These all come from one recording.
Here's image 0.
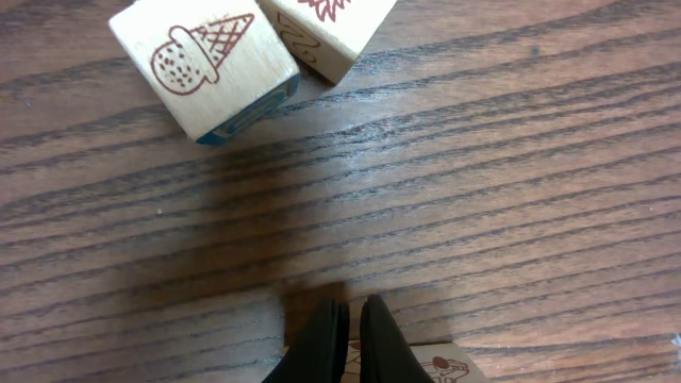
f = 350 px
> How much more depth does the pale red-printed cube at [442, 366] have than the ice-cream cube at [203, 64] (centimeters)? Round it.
Roughly 3 cm.
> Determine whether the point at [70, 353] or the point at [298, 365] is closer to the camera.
The point at [298, 365].
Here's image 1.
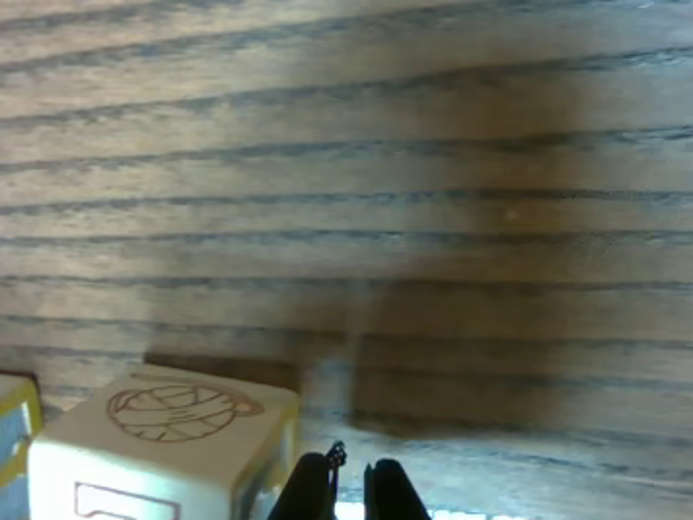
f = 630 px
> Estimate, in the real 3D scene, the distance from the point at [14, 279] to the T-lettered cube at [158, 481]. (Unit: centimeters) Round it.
Roughly 6 cm.
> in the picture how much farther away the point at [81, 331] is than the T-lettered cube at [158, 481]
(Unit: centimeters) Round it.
Roughly 3 cm.
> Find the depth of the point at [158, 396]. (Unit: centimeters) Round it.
Roughly 10 cm.
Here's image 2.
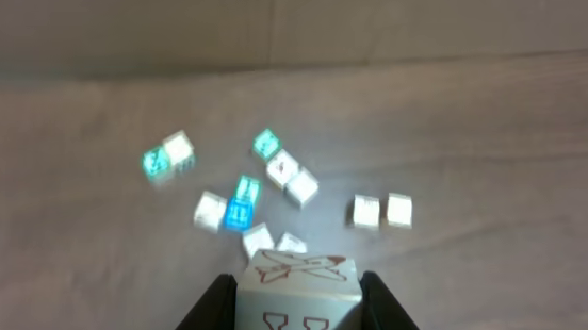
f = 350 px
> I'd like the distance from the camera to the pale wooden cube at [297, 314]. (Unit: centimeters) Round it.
Roughly 8 cm.
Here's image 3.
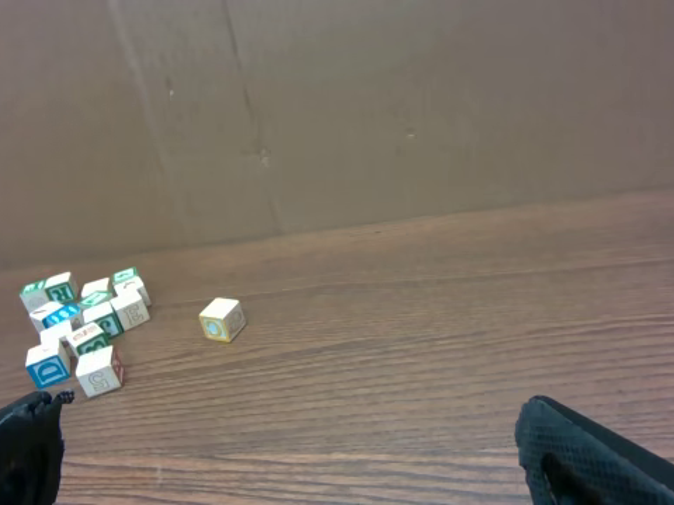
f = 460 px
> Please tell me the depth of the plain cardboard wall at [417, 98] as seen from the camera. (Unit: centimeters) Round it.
Roughly 55 cm.
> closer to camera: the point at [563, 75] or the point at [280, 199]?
The point at [563, 75].
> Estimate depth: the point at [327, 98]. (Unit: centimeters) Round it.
Roughly 56 cm.
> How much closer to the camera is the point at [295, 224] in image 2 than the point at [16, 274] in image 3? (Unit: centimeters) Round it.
26 cm.
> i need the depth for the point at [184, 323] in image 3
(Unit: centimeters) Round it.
Roughly 48 cm.
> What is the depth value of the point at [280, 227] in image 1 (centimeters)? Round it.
Roughly 10 cm.
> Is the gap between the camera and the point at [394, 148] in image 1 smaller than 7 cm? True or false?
False.
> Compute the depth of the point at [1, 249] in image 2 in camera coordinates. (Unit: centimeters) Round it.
Roughly 39 cm.
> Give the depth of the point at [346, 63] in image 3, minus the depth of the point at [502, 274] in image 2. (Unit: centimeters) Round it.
10 cm.
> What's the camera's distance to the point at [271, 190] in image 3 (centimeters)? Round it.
Roughly 62 cm.
